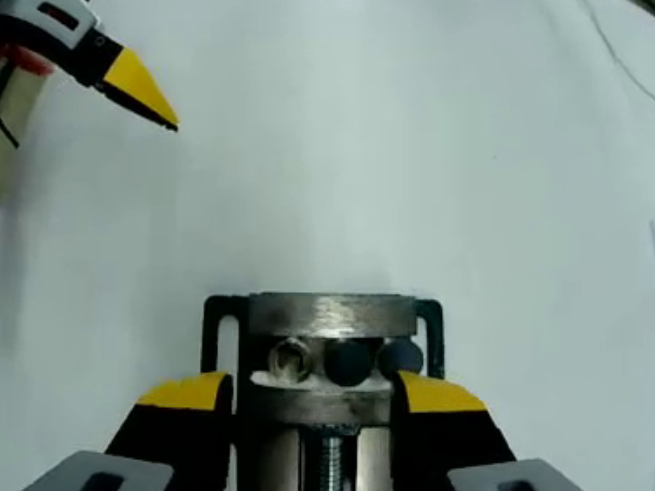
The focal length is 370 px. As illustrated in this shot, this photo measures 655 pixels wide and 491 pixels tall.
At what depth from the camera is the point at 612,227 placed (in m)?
0.25

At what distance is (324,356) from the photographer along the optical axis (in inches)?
5.92

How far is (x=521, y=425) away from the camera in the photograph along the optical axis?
0.662 feet

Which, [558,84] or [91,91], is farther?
[558,84]

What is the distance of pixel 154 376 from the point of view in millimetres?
188

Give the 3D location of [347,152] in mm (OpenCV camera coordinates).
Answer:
(14, -61, 240)

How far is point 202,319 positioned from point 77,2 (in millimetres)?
185

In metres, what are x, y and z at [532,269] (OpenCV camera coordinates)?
(0.144, 0.020, 0.232)

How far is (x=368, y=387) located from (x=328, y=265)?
0.270 ft

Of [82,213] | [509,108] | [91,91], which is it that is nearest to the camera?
[82,213]

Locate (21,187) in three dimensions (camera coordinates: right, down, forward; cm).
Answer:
(-22.9, -3.7, 20.6)

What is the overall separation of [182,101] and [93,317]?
0.16 metres

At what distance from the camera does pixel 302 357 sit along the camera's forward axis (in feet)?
0.52

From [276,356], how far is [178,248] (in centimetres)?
9.8

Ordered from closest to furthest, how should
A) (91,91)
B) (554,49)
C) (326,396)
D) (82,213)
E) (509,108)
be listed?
(326,396) < (82,213) < (91,91) < (509,108) < (554,49)

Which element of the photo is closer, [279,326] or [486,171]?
[279,326]

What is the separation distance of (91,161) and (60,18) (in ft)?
0.38

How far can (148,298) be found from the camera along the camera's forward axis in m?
0.20

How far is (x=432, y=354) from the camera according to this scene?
8.03 inches

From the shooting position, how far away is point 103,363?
0.18 meters

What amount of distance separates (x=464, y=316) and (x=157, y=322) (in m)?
0.18

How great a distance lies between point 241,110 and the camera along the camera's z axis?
241 mm

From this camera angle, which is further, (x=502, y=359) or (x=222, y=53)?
(x=222, y=53)
